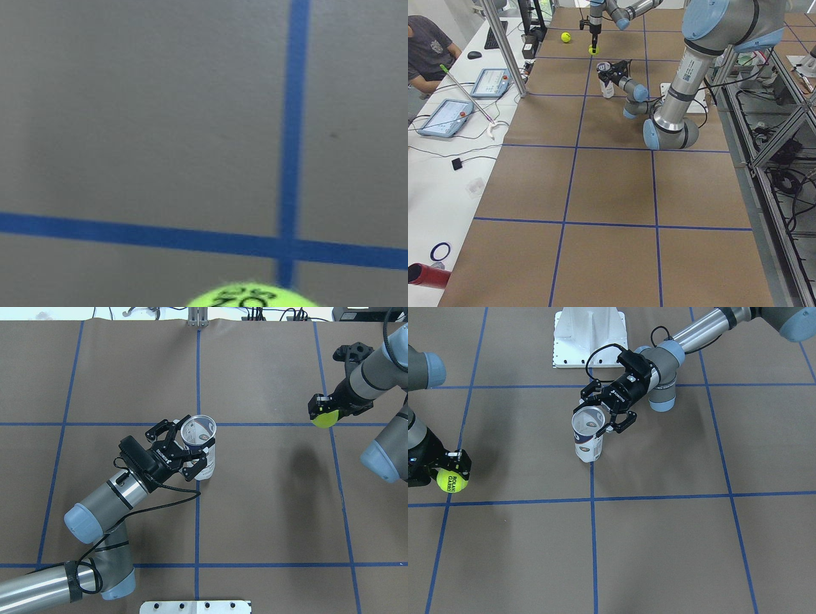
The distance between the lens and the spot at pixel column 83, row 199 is 0.238m.
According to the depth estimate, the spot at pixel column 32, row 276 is 0.237m from the camera.
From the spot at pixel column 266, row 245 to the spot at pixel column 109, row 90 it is 0.111m.
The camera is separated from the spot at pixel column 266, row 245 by 0.234m.
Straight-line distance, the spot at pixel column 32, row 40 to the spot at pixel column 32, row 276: 0.119m.
